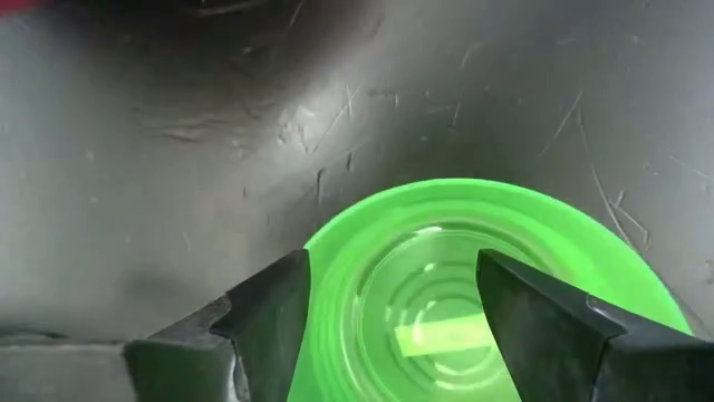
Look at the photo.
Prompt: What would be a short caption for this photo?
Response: Gripper jaws over a bright green dish

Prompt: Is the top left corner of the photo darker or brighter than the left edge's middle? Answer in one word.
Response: Darker

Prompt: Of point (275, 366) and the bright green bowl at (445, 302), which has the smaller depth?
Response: point (275, 366)

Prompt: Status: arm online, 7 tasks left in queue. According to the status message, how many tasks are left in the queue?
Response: 7 tasks

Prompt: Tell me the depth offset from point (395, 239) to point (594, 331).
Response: -8 centimetres

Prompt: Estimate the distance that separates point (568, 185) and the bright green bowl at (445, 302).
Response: 7 centimetres

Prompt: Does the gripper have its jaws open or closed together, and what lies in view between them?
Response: Open, with a green dish between them

